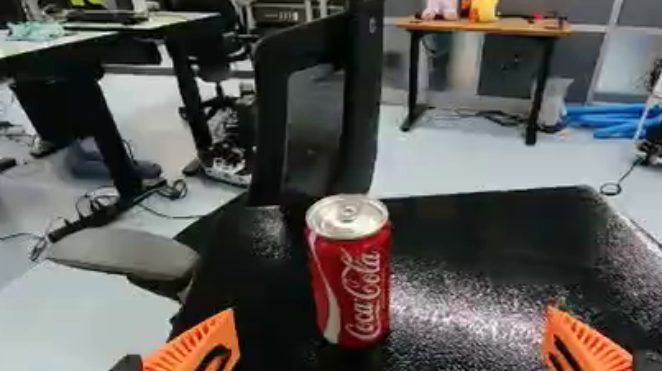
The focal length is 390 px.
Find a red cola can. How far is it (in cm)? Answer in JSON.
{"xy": [350, 273], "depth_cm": 27.4}
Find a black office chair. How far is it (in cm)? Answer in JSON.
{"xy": [316, 104], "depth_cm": 59.4}
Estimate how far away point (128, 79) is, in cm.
395.1
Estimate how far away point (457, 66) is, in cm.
297.4
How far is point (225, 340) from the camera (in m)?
0.176
